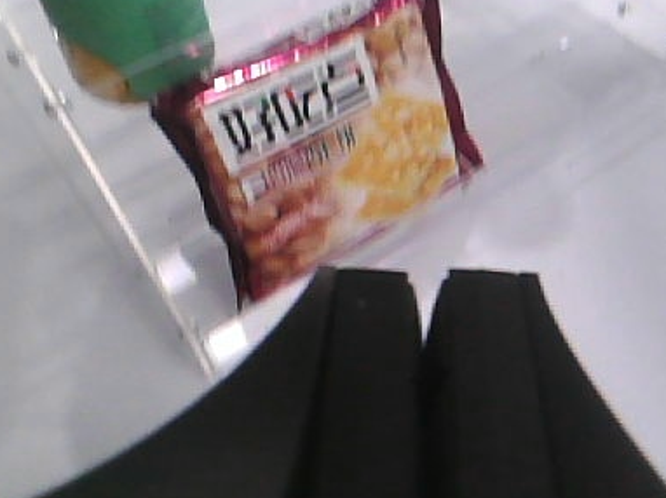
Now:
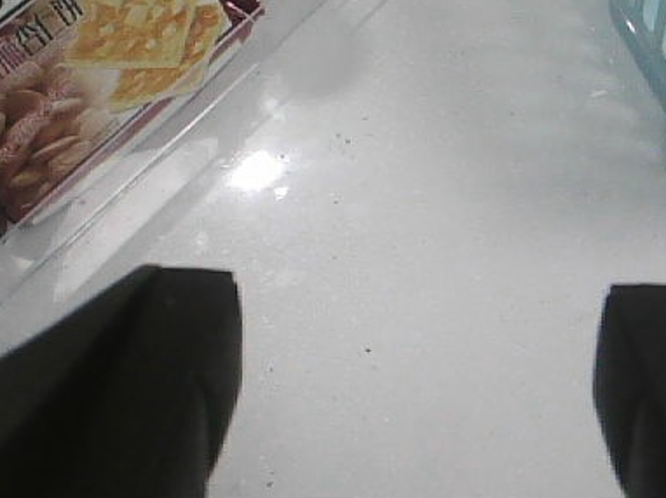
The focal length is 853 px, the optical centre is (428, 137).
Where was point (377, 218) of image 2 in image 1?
hidden
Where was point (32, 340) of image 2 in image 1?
on the gripper
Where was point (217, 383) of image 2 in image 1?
on the gripper
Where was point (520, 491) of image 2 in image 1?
out of view
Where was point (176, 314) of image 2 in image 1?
on the gripper
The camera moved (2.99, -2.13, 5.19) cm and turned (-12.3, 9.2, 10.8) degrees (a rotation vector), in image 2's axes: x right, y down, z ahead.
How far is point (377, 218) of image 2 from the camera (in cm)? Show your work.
In image 1: hidden, so can't triangulate
Depth: about 37.1 cm
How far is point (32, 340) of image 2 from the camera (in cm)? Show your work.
In image 1: it moves with the camera, so can't triangulate
Depth: about 9.0 cm
